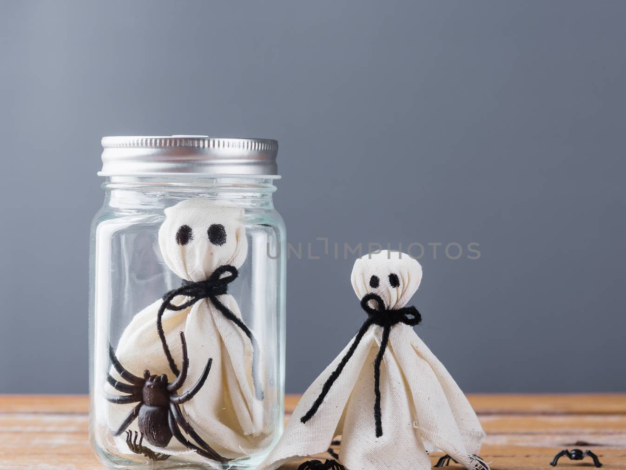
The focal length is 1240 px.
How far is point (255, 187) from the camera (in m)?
0.519
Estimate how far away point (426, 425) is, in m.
0.503
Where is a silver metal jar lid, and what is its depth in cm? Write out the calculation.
Position in the image: (187, 155)
Edges: (101, 155), (275, 157)
Size in pixels = sqrt((275 - 101)**2 + (157 - 155)**2) = 174 px
Real size ~ 6.9 cm
Distance = focal length * real size / size in pixels = 1240 * 6.9 / 174 = 49.2 cm
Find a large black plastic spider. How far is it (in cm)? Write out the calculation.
Position in the image: (159, 406)
Edges: (108, 355), (223, 463)
Size in pixels = sqrt((223 - 108)**2 + (463 - 355)**2) = 158 px
Real size ~ 6.2 cm
Distance = focal length * real size / size in pixels = 1240 * 6.2 / 158 = 48.7 cm
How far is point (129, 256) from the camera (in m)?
0.516
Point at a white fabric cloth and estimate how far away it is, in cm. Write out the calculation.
Position in the image: (203, 335)
Edges: (189, 201), (200, 459)
Size in pixels = sqrt((200 - 189)**2 + (459 - 201)**2) = 258 px
Real size ~ 10.4 cm
Distance = focal length * real size / size in pixels = 1240 * 10.4 / 258 = 50.0 cm
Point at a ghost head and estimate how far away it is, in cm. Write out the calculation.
Position in the image: (202, 238)
Edges: (160, 247), (245, 229)
Size in pixels = sqrt((245 - 160)**2 + (247 - 229)**2) = 87 px
Real size ~ 3.5 cm
Distance = focal length * real size / size in pixels = 1240 * 3.5 / 87 = 49.9 cm
